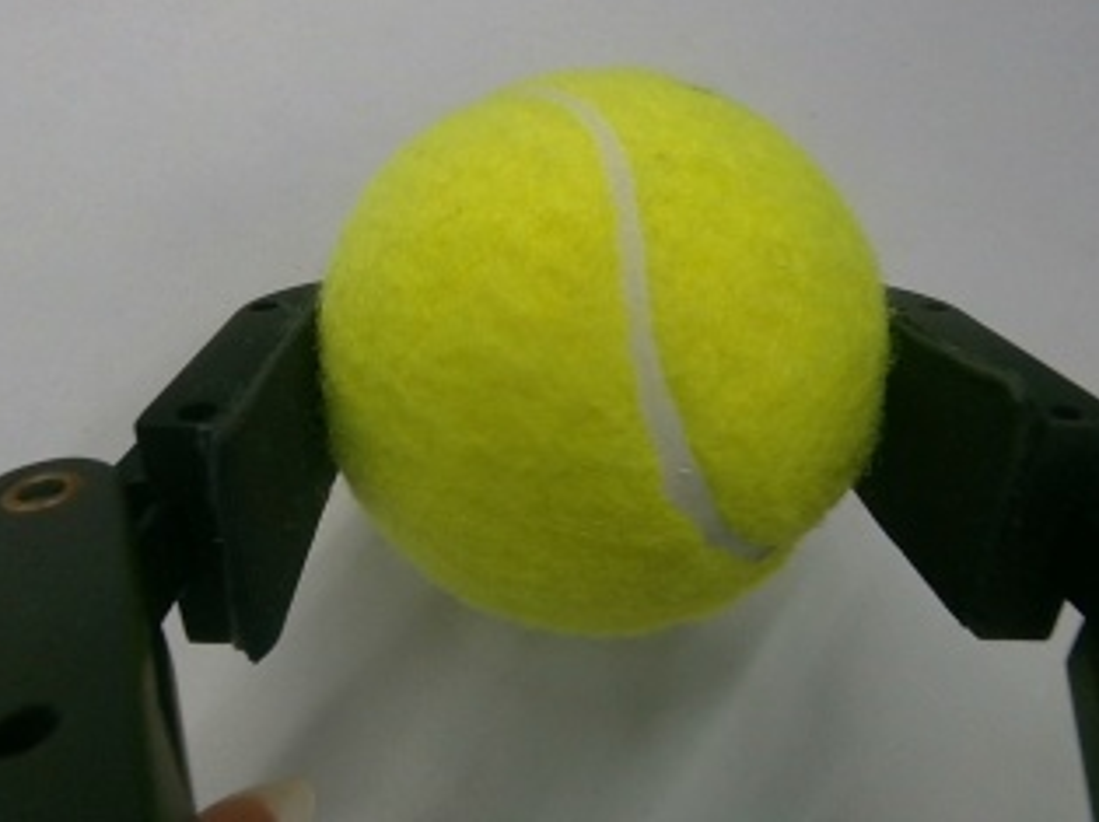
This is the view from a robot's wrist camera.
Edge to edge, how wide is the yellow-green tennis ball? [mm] 51 mm
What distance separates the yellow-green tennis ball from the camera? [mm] 58 mm
